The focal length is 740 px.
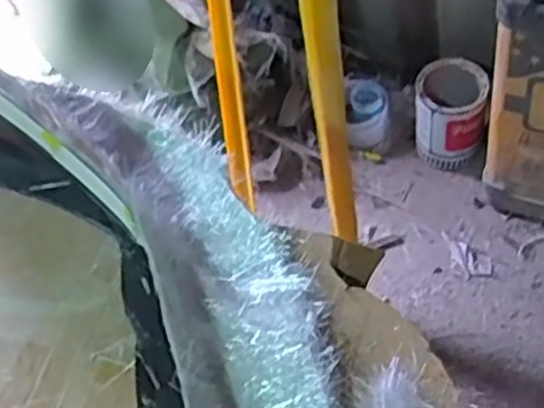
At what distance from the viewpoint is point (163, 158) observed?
77.0 centimetres

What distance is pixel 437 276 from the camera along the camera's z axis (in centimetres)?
160.6

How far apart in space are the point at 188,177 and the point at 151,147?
0.053 m

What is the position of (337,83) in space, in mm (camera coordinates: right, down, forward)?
(111, -193, 1227)

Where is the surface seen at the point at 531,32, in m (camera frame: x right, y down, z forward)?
(0.456, -0.298, 1.285)

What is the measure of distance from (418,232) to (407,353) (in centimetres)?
104.0

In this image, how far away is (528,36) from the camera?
1293 mm

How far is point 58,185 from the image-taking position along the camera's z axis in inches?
32.59

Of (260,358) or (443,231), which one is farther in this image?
(443,231)

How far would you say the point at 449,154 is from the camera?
68.16 inches

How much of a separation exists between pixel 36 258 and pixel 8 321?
0.072 meters

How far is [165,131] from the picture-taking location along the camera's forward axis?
2.553 ft

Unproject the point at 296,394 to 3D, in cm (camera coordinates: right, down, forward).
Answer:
(2.2, 16.4, 62.5)

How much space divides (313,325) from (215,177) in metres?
0.182

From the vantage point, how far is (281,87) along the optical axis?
1.839 m

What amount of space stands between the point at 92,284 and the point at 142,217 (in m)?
0.123

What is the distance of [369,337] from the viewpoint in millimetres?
669

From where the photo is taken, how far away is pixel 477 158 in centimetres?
172.0

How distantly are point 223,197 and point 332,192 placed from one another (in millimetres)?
695
